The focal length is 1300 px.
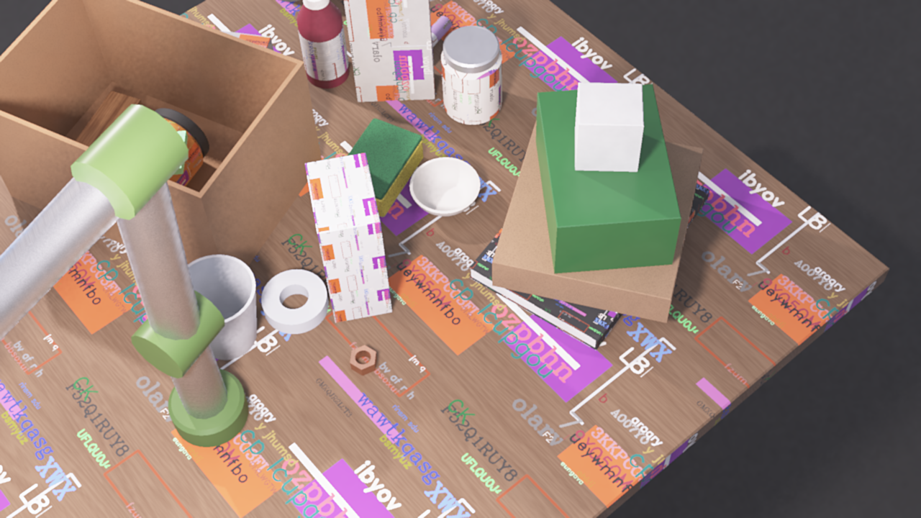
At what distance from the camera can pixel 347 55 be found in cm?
157.8

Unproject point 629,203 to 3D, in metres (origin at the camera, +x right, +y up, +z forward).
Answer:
(0.168, 0.055, 1.295)

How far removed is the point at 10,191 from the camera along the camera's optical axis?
1500 mm

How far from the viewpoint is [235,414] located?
130.5cm

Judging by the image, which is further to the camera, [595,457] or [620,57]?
[620,57]

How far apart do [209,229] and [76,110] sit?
0.333 meters

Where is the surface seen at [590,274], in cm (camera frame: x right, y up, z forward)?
(13.4, -1.6, 134.8)

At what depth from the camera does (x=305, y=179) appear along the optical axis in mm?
1501

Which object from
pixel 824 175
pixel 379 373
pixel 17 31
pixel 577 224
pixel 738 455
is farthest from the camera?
pixel 17 31

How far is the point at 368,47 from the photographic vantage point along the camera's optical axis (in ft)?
4.911

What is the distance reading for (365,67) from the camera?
1.525 metres

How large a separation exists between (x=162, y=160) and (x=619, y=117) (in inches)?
19.03

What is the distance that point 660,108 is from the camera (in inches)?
61.31

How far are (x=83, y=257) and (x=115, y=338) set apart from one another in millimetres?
117

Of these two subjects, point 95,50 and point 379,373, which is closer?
point 379,373

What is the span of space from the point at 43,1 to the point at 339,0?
43.68 inches

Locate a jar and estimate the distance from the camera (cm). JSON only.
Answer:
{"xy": [472, 75], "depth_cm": 147.8}

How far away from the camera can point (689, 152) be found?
143.5 cm
